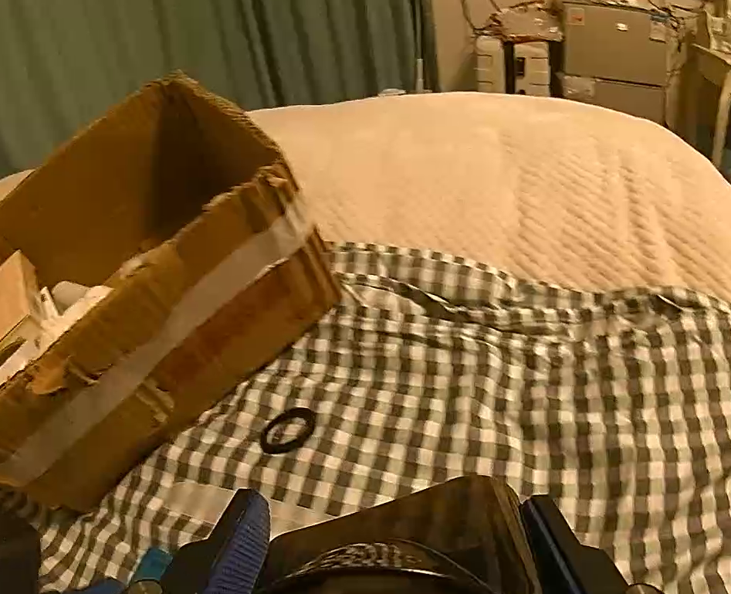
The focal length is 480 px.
1. Which is nearer to the camera, would you say: the checked cloth @ (666, 414) or the cream bed @ (550, 198)?
the checked cloth
2. So how far away from us is the cardboard box @ (211, 337) in this picture?
28.3 cm
3. How far does the checked cloth @ (666, 414) sit from the cream bed @ (550, 198)?
21.5 cm
